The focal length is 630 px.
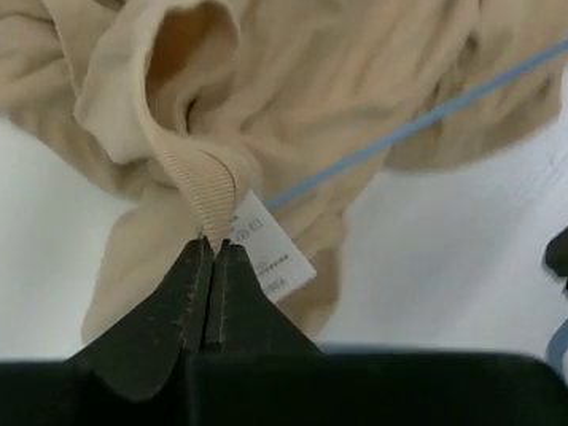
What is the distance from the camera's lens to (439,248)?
1.315ft

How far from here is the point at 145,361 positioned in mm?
77

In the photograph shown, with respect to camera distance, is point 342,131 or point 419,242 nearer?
point 342,131

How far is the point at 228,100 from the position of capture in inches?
13.99

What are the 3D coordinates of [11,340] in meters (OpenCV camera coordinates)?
(-0.183, 0.086, 0.414)

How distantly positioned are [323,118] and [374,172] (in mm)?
49

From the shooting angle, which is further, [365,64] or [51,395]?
[365,64]

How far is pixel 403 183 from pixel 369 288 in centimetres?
7.0

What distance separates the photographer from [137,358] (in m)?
0.079

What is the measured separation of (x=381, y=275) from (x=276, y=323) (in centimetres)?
31.8

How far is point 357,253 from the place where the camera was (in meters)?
0.401

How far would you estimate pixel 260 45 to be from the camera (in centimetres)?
36.0

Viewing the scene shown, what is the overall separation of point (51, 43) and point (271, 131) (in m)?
0.144

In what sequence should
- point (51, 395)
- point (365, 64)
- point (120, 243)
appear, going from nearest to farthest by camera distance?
point (51, 395)
point (365, 64)
point (120, 243)

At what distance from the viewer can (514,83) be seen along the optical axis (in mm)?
365

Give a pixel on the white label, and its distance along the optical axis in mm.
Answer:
(272,242), 153 mm

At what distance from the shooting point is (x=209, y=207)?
13.6cm

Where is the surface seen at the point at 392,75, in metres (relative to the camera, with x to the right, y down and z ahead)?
(0.060, -0.077, 0.348)
